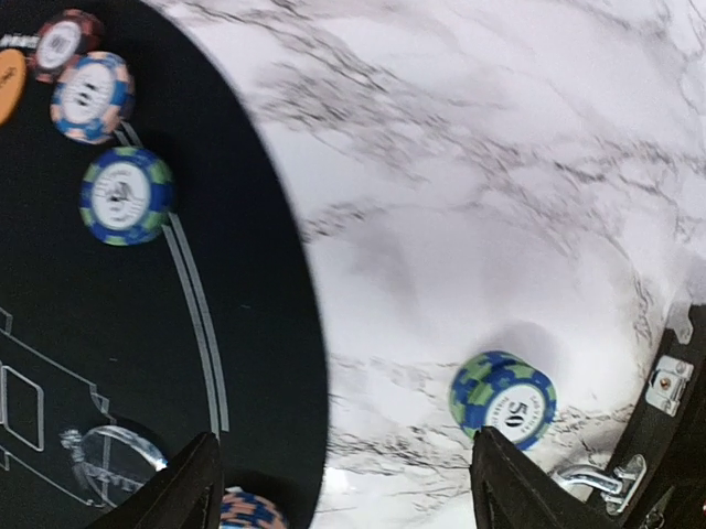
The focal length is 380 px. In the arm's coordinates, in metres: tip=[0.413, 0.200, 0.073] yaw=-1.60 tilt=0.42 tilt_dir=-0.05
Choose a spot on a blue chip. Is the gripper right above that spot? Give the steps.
Blue chip: pixel (126, 187)
Spot straight below the gripper: (345, 380)
Offset right in the picture ≈ -0.086 m
Offset up in the picture ≈ 0.081 m
Picture right, in the arm's axes = (cos(yaw), sin(yaw)) = (cos(-1.60), sin(-1.60)) = (-0.029, -1.000)
Picture up, in the arm's axes = (-sin(yaw), cos(yaw)) = (1.000, -0.029)
Move = offset right * picture right + offset up * picture up = -0.086 * (-0.029, -1.000) + 0.081 * (1.000, -0.029) = (0.083, 0.084) m
New position = tip + move = (0.413, 0.200) + (0.083, 0.084) = (0.496, 0.284) m
Length of the move = sqrt(0.083^2 + 0.084^2) = 0.118 m
Lined up (within 0.02 m)? 0.118 >= 0.02, so no
